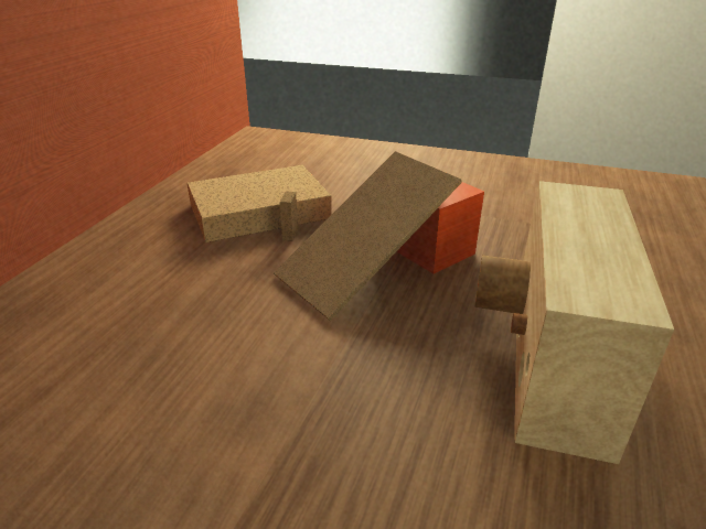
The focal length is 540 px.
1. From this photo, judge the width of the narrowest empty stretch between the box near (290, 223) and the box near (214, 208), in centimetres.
0.5 centimetres
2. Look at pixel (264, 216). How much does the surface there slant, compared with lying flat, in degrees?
90°
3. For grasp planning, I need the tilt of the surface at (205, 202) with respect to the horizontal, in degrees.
0°
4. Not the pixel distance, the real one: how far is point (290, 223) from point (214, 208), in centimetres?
9.5 centimetres
